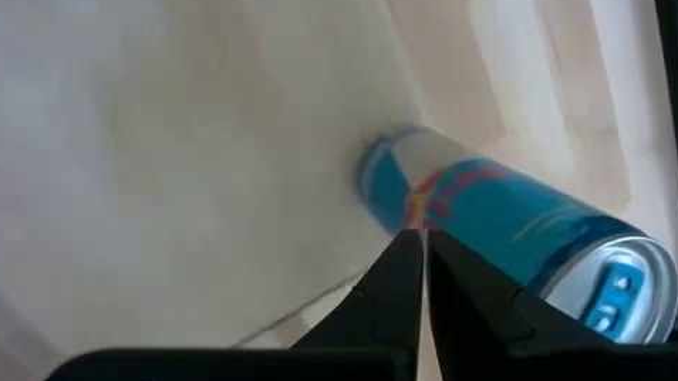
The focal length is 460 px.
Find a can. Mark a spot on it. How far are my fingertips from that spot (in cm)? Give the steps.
Where the fingertips would meet: pixel (432, 252), depth ≈ 10.9 cm
Can: pixel (579, 256), depth ≈ 11.6 cm
Ahead = object depth − fingertip depth = 11.6 − 10.9 = 0.7 cm
Right of the fingertips ≈ 3.8 cm
Down from the fingertips ≈ 0.2 cm
Straight-line distance = √(ahead² + right² + down²) = √(0.7² + 3.8² + 0.2²) = 3.9 cm
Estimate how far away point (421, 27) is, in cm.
26.5
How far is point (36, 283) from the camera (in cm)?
19.1
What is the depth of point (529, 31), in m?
0.291
